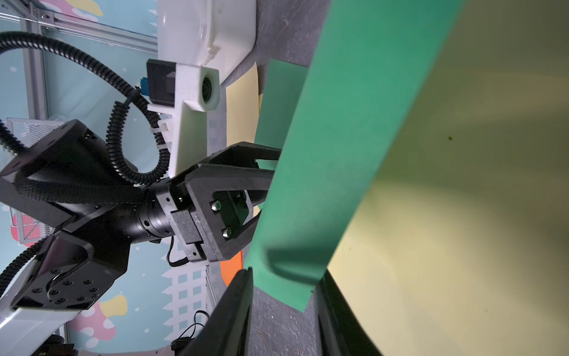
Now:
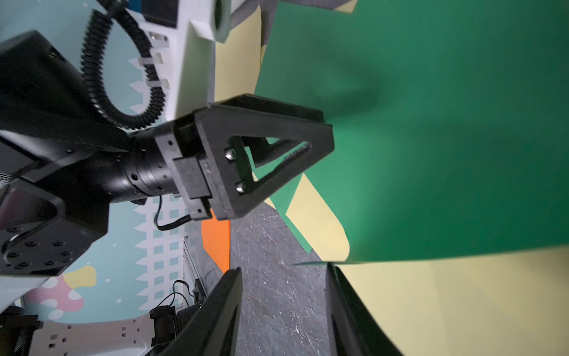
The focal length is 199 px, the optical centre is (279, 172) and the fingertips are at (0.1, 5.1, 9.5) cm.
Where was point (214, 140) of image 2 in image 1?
[200, 196]
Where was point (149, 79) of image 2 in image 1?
[157, 143]
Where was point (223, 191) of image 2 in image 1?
[211, 237]
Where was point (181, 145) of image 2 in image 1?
[176, 200]
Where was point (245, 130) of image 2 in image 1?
[226, 186]
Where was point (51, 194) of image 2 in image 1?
[83, 241]
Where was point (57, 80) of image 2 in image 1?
[89, 153]
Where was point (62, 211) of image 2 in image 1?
[92, 254]
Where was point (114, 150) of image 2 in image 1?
[131, 203]
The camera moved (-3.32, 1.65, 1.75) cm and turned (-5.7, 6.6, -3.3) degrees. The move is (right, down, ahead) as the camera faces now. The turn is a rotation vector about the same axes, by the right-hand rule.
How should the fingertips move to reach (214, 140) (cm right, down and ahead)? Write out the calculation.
Same point in image 1: (200, 196)
Lens distortion: small
Without the rotation = (200, 196) rotated by (5.7, -6.6, 3.3) degrees = (172, 171)
Disparity in x = 172 - 214 = -42 px
Pixels from centre = 172 - 279 = -107 px
Depth = (focal length * move right - pixels from centre * move ahead) / disparity = (199 * (-3.32) - (-107) * 1.75) / (-42) = (-660.68 - (-187.25)) / (-42) = -473.43 / (-42) = 11.3 cm
Right of the camera = (x - centre x) * depth / focal length = (214 - 279) * 11.3 / 199 = -3.7 cm
Down from the camera = (y - centre y) * depth / focal length = (140 - 172) * 11.3 / 199 = -1.8 cm
From the fingertips = (right, down, depth) - fingertips = (-3.7, -1.8, 11.3) - (0.1, 5.1, 9.5) = (-3.8, -6.9, 1.8) cm
Would the fingertips close on that exact spot? no
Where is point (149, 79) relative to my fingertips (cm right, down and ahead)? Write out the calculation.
Same point in image 1: (157, 143)
Lens distortion: small, but non-square pixels can throw off triangulation
Depth by eye ≈ 15.0 cm
Right of the camera ≈ -9.9 cm
Down from the camera ≈ -6.6 cm
From the fingertips = (right, down, depth) - fingertips = (-9.9, -6.6, 15.0) - (0.1, 5.1, 9.5) = (-10.0, -11.7, 5.5) cm
Would the fingertips close on that exact spot? no
